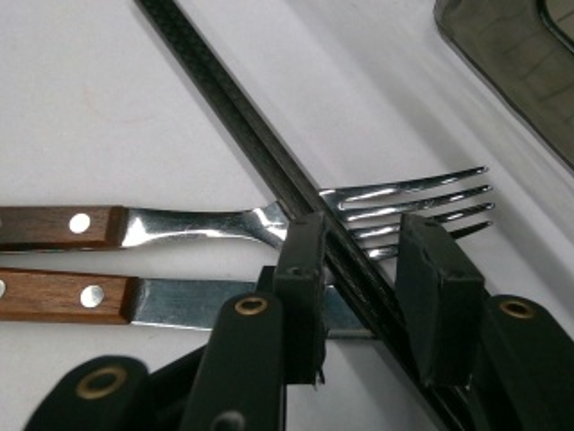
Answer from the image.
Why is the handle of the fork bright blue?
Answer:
It is not blue; it is brown.
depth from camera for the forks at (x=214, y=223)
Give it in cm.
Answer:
11.9 cm
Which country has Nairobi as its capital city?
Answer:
Kenya
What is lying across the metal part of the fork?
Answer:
Long, thin black sticks
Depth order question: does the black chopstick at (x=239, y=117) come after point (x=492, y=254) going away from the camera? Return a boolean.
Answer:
true
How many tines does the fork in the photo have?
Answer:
The fork has four tines.
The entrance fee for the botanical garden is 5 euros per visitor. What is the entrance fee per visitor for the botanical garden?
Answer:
5 euros
